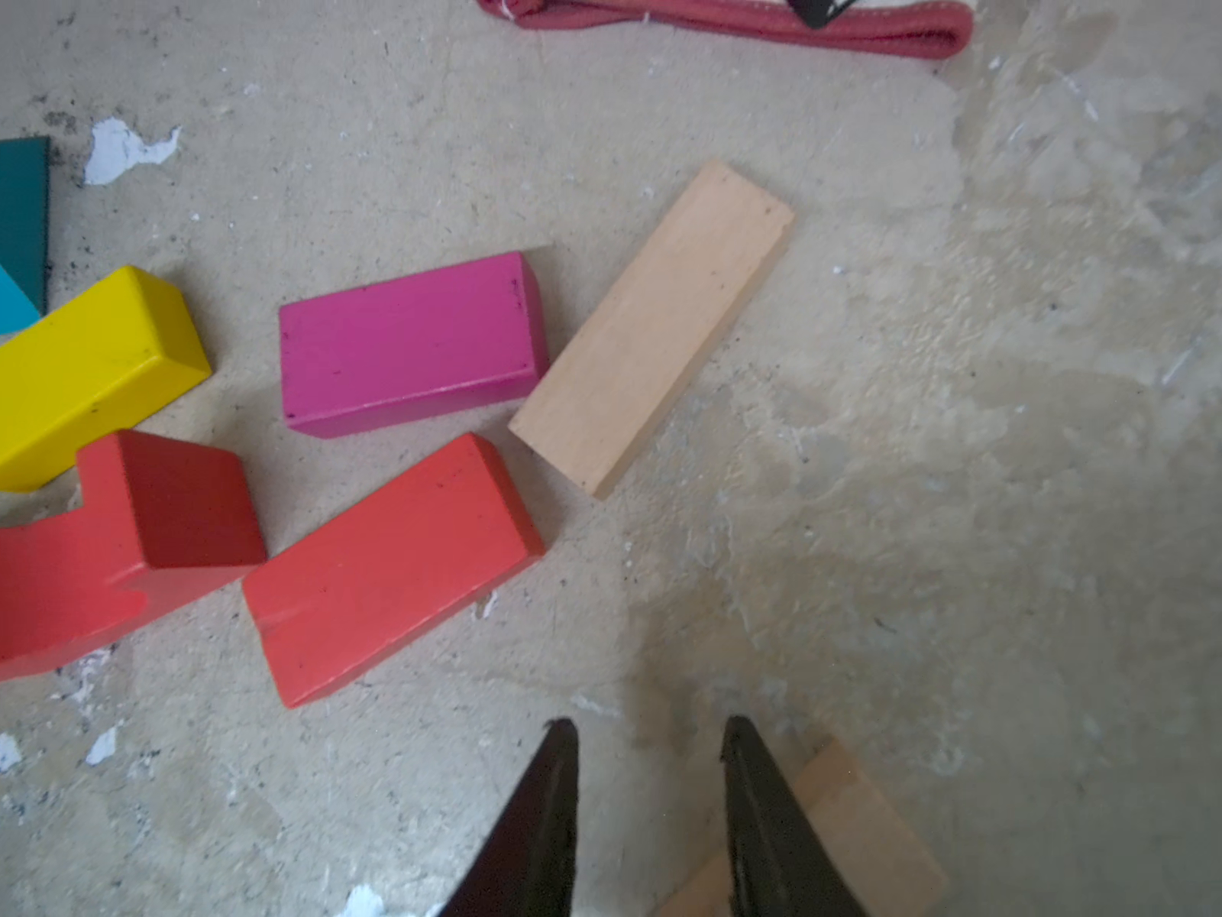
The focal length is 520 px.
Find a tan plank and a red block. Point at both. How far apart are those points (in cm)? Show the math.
Tan plank: pixel (605, 396), depth ≈ 11.4 cm
Red block: pixel (437, 536), depth ≈ 11.2 cm
Offset in the image plane ≈ 4.6 cm
Depth offset = 11.4 − 11.2 = 0.2 cm
Total distance = √(offset in the image plane² + depth offset²) = √(4.6² + 0.2²) = 4.6 cm
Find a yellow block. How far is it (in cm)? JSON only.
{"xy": [111, 358], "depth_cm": 12.8}
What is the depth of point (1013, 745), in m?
0.108
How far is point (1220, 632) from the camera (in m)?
0.108
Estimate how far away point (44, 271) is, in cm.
15.0
